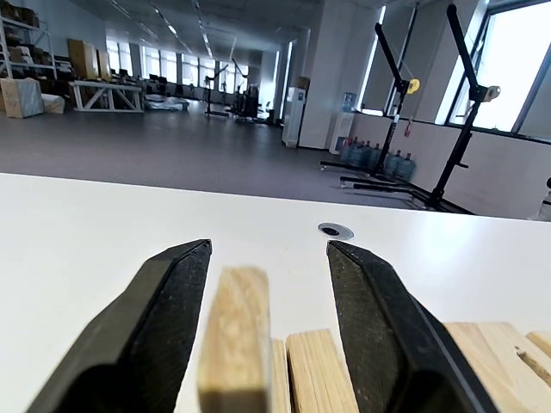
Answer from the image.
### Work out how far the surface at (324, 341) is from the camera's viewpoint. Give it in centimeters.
The surface at (324, 341) sits about 19.2 cm away.

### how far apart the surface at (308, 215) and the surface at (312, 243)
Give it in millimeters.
Around 97 mm, point to point.

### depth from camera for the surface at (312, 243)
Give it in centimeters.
The depth is 37.1 cm.

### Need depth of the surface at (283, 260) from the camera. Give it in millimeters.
Close to 320 mm.

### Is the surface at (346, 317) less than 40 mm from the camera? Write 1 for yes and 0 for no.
0

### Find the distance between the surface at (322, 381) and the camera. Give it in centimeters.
Around 16.5 cm.

